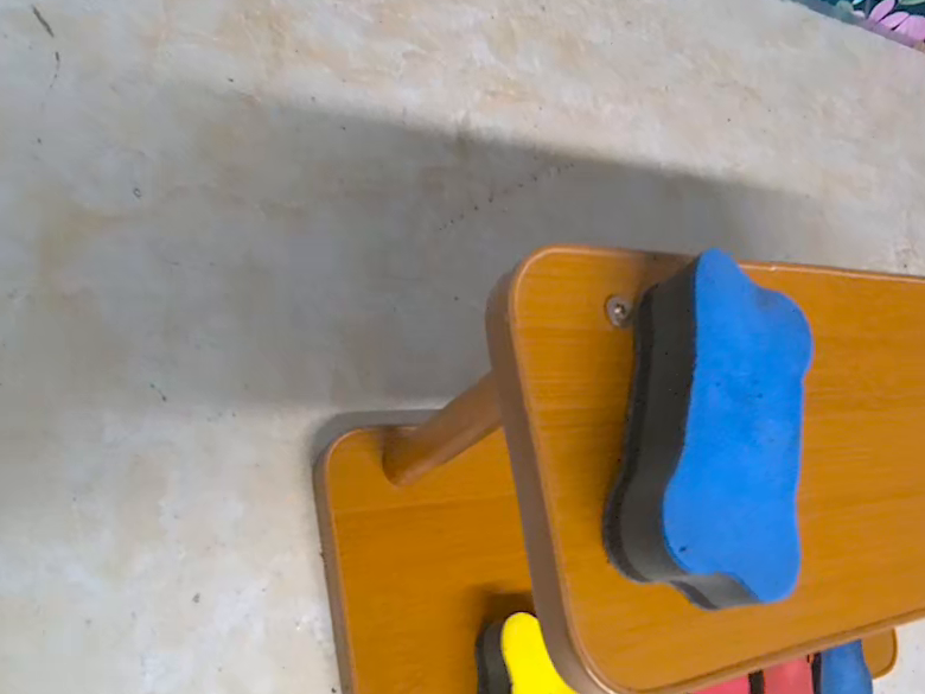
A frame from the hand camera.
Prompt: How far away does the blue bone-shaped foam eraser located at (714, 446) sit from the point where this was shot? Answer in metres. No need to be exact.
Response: About 0.17 m from the camera.

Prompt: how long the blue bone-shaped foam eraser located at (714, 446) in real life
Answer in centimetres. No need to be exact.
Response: It's about 7 cm long.

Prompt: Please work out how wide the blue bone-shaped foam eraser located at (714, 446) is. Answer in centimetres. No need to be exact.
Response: I'd put it at 4 cm.

